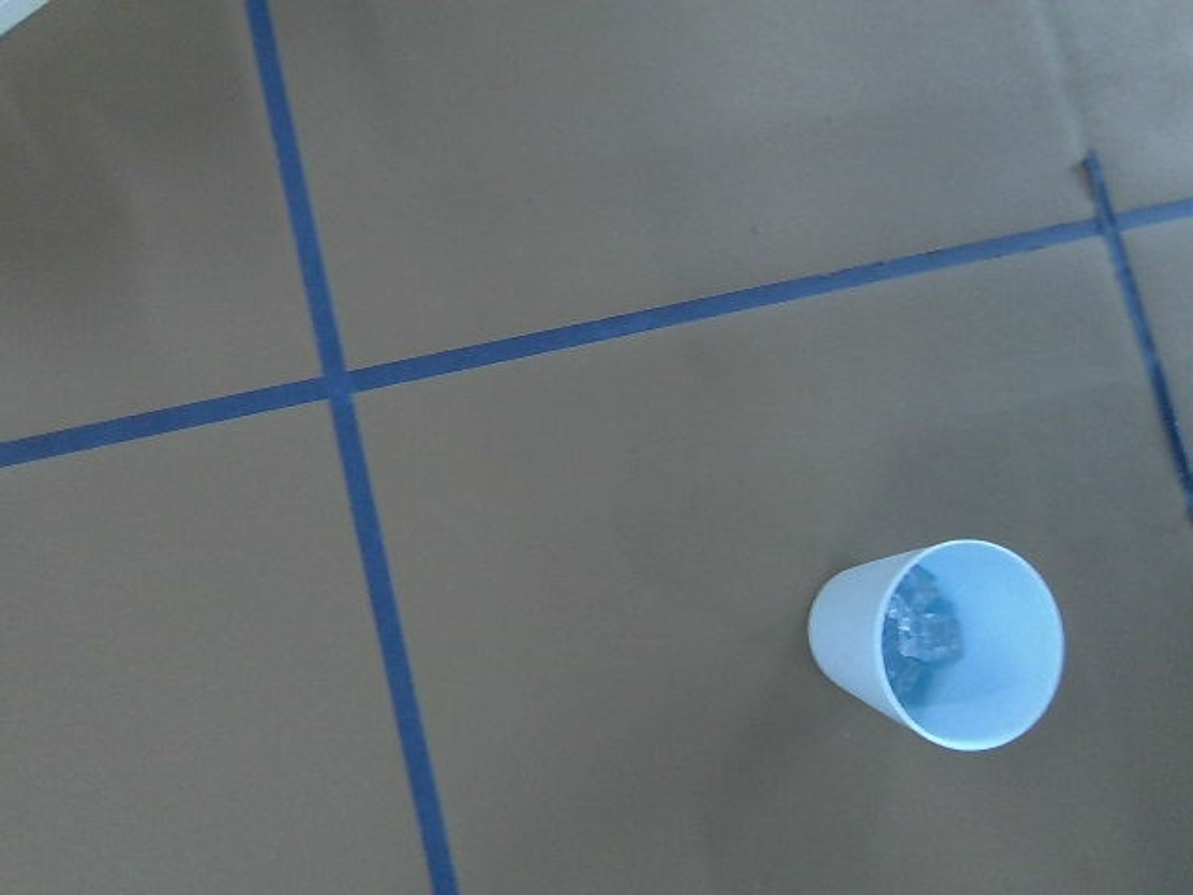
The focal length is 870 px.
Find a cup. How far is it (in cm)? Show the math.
Position in the image: (983, 698)
Endpoints: (893, 717), (994, 545)
Apparent size = √((994 − 893)² + (717 − 545)²) = 199 px
Real size ≈ 7.7 cm
Depth = focal length × real size ÷ apparent size = 870 × 7.7 ÷ 199 = 33.7 cm
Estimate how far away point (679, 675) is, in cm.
38.5
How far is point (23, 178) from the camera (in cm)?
36.2
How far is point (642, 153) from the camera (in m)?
0.415
